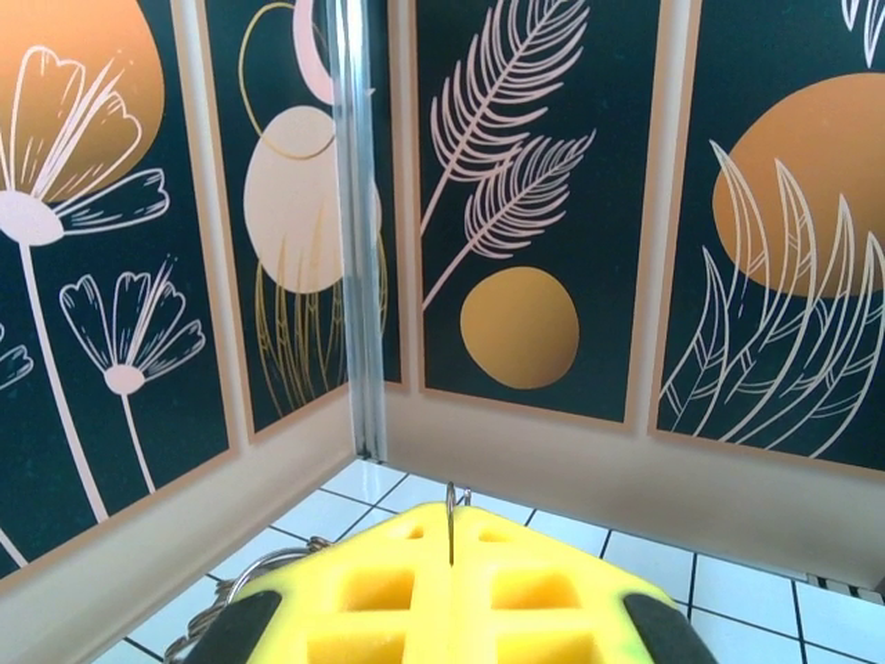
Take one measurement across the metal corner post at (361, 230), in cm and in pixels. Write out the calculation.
Actual span ≈ 5.7 cm
Edges: (341, 232), (378, 230)
Span in the image = √((378 - 341)² + (232 - 230)²) = 37 px
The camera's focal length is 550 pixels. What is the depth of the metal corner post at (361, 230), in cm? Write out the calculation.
Depth = focal length × actual span / span in the image = 550 × 5.7 / 37 = 84.7 cm
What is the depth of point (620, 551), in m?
0.660
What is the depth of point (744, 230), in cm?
62.4
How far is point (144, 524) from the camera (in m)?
0.583
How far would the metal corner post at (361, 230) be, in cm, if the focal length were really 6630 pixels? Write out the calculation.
Depth = focal length × actual span / span in the image = 6630 × 5.7 / 37 = 1021.4 cm
